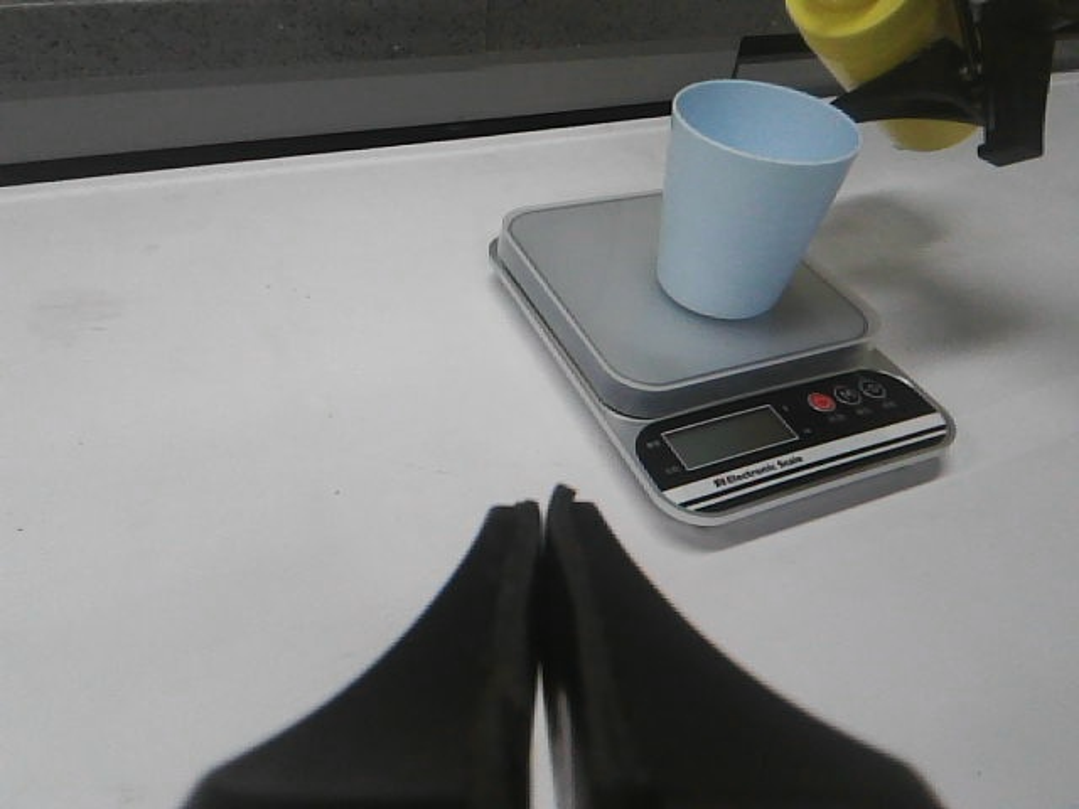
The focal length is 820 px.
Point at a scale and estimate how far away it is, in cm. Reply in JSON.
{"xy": [735, 420], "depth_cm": 34.6}
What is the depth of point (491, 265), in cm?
45.4
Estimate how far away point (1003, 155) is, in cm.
35.0
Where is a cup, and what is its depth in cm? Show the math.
Position in the image: (720, 268)
Endpoints: (745, 317), (771, 84)
Apparent size = sqrt((771 - 745)^2 + (317 - 84)^2) = 234 px
Physical size: about 10.0 cm
Distance = focal length * physical size / apparent size = 820 * 10.0 / 234 = 35.0 cm
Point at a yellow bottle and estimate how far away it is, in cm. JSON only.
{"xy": [860, 37], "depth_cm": 38.3}
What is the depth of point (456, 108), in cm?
56.2
